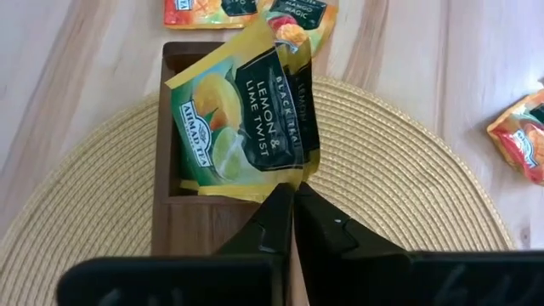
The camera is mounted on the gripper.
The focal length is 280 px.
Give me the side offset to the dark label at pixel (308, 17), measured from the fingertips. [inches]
0.9 in to the right
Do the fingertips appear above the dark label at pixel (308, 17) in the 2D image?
no
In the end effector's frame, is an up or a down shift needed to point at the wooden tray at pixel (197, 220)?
down
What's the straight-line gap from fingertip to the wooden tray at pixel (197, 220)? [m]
0.056 m
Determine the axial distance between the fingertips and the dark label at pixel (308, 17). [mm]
160 mm
